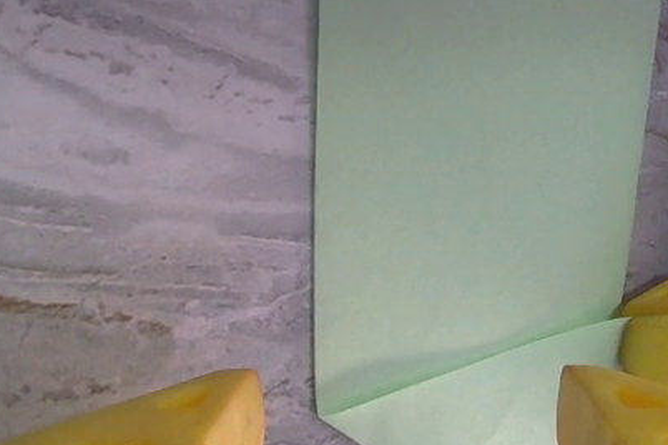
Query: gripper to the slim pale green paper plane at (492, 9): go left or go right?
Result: Right, no doubt.
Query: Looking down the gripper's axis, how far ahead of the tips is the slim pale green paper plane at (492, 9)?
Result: 0.069 m forward.
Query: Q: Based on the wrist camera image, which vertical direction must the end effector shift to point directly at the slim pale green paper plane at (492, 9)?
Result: Up.
